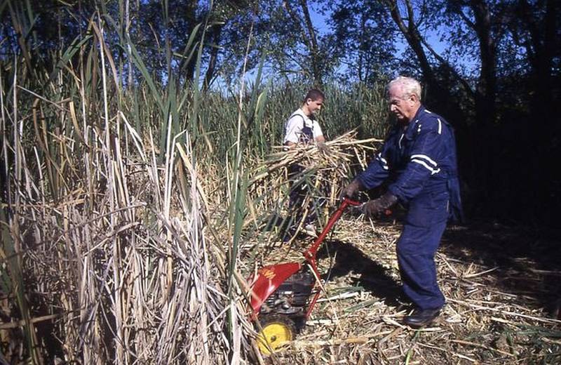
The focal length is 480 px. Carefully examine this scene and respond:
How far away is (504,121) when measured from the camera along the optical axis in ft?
23.9

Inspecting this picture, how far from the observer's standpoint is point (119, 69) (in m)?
2.21

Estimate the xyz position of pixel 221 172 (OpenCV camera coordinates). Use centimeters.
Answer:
(-48, -8, 399)

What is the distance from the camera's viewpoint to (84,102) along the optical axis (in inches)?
84.7

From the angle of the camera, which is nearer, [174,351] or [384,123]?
[174,351]

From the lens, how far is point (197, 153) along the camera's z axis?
8.44 feet

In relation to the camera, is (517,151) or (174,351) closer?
(174,351)

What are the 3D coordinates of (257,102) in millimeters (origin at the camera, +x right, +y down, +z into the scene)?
(-104, -363, 2207)

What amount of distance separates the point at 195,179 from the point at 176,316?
1.97ft

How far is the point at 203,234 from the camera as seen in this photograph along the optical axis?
2.15 metres

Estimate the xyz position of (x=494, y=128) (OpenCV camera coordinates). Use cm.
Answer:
(318, -80, 719)

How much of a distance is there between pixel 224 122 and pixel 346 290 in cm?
320

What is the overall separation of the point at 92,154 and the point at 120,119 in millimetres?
203

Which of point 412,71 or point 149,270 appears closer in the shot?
point 149,270

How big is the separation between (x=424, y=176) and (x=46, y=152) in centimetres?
226

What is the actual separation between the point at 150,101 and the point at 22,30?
1.01 metres

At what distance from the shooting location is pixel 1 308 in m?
2.19

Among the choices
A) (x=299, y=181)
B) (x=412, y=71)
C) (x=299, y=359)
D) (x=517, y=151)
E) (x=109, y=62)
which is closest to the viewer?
(x=109, y=62)

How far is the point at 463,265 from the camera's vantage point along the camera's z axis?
188 inches

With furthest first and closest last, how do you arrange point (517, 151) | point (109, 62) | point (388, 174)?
point (517, 151) → point (388, 174) → point (109, 62)

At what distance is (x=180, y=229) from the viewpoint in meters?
2.13

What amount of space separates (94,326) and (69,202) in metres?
0.56

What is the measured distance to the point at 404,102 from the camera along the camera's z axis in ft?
11.1
